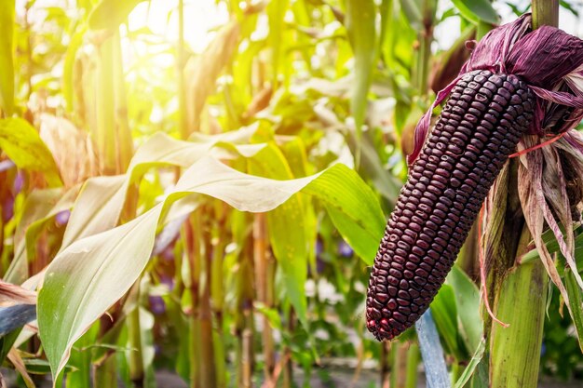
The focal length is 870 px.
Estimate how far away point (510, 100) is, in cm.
60.3
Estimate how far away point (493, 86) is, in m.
0.606
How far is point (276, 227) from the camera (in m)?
0.920
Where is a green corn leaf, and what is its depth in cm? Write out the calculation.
Pixel: (132, 249)
Edge pixels: (40, 316), (339, 166)
Size in pixels = sqrt((339 - 40)^2 + (316 - 166)^2) = 335 px
True size: about 25.0 cm
Distance = focal length * true size / size in pixels = 870 * 25.0 / 335 = 64.9 cm
